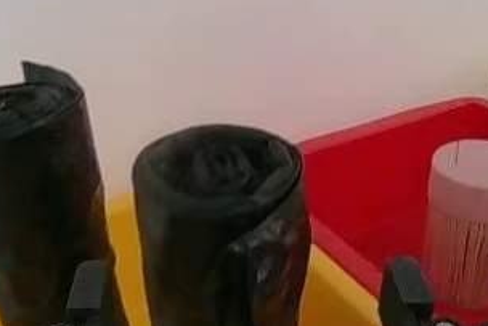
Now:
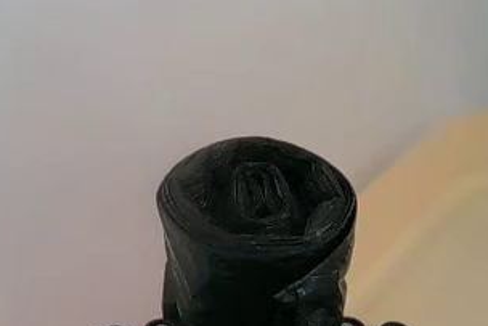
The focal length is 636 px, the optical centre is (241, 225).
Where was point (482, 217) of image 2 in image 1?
out of view
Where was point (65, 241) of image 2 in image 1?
out of view
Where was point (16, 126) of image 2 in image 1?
out of view
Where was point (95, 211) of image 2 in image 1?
out of view
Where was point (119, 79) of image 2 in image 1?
out of view
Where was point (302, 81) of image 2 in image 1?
out of view
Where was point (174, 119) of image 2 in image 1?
out of view
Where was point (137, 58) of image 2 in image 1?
out of view
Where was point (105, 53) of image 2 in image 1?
out of view
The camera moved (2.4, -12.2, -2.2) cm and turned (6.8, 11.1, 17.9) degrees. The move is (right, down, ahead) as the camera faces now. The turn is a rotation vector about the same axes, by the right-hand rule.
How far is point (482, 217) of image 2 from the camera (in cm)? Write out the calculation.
In image 1: out of view, so can't triangulate
Depth by eye ≈ 61.7 cm
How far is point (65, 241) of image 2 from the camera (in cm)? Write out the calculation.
In image 1: out of view, so can't triangulate
Depth by eye ≈ 41.9 cm
